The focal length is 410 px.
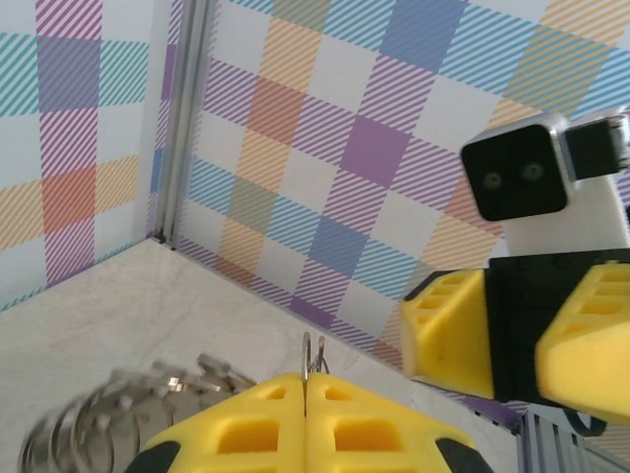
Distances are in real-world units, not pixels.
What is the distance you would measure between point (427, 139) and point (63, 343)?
1.867 ft

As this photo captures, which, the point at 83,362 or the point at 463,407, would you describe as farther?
the point at 463,407

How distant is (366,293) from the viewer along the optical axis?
72.2 cm

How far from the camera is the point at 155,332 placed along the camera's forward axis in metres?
0.581

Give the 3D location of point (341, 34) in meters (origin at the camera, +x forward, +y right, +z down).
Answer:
(0.589, 0.038, -0.289)

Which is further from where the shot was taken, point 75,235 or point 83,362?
point 75,235

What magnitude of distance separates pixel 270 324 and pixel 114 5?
0.501 m

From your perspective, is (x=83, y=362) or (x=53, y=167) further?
(x=53, y=167)

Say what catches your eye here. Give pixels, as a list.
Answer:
- keyring (111,418)

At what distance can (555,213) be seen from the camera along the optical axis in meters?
0.187

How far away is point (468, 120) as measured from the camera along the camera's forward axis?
568mm

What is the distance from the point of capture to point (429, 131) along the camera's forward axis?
0.592 meters

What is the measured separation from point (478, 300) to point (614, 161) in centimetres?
7.7

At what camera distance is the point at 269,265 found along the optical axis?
78.1 centimetres

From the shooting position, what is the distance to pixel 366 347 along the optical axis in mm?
759

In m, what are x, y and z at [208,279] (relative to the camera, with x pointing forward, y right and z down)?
(0.721, -0.190, 0.076)

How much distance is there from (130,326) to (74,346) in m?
0.077

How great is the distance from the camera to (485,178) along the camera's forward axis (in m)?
0.198
